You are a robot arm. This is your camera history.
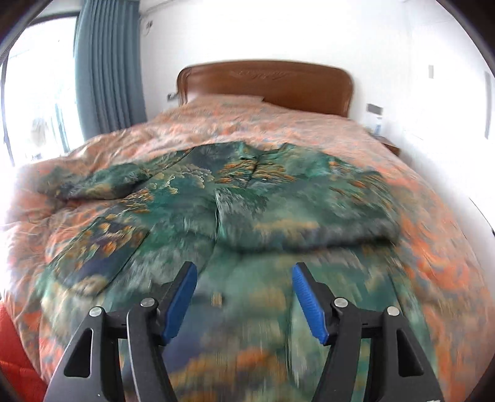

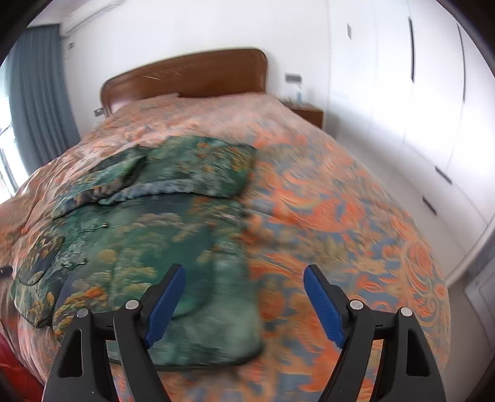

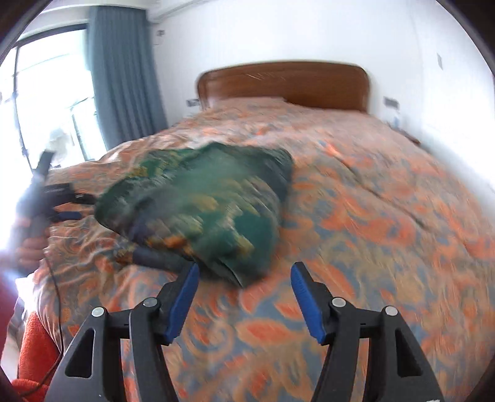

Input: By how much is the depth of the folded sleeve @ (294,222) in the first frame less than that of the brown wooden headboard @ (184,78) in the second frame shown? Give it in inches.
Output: 47.4 inches
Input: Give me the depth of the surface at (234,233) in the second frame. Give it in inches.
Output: around 10.2 inches
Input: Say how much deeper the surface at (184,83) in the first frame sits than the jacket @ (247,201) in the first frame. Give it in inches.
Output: around 53.8 inches
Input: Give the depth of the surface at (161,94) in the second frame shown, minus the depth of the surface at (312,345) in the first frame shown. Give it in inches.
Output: 53.8 inches
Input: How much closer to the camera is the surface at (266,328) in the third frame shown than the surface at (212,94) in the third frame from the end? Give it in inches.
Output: 55.0 inches
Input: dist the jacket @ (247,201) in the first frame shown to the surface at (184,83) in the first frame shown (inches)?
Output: around 80.7 inches
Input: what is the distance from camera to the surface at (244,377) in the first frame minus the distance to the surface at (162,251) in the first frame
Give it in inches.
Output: around -4.6 inches
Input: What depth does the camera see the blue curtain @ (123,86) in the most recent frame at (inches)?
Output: around 57.5 inches
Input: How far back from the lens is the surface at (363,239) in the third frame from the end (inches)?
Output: around 9.2 inches
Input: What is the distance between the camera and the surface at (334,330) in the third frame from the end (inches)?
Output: around 2.4 inches
